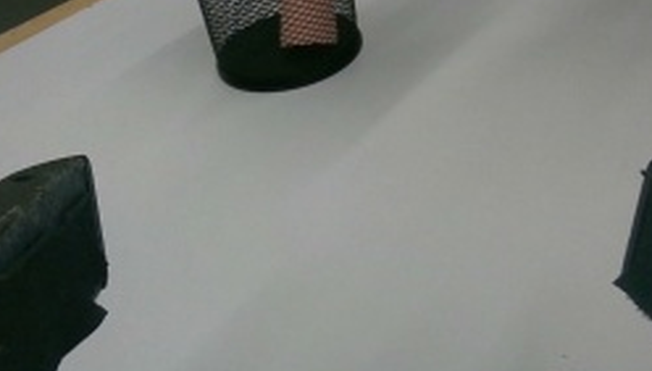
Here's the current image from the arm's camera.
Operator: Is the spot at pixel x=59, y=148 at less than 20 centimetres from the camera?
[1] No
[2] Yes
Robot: 1
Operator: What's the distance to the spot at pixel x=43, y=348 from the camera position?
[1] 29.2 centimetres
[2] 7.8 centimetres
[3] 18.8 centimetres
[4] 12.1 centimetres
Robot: 2
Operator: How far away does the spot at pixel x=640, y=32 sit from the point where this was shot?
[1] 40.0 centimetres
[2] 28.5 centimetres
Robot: 2
